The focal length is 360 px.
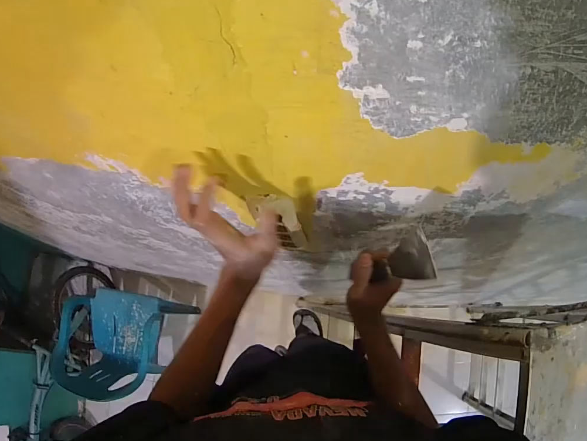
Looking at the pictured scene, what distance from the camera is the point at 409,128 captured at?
0.271 m

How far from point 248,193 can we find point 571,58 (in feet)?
1.221

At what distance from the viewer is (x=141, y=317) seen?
1591mm

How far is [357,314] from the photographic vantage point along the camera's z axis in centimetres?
44.7

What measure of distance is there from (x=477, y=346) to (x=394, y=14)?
36.1 centimetres

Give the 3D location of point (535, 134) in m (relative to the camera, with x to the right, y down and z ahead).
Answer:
(0.204, -0.066, 0.247)

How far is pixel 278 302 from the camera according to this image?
1.929 metres

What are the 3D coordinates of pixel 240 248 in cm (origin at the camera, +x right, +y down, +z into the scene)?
(-5.4, 2.9, 36.5)

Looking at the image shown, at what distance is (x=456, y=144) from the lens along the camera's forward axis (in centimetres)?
28.3

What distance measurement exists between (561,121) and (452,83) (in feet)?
0.364

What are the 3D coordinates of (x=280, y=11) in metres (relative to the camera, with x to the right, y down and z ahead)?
(-0.007, -0.112, 0.172)

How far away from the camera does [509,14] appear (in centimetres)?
14.4

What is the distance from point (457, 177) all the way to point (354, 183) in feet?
0.365

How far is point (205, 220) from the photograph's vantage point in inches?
13.13

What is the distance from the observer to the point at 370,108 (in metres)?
0.252

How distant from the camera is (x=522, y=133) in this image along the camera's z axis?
251mm

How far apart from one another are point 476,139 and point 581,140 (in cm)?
10.6
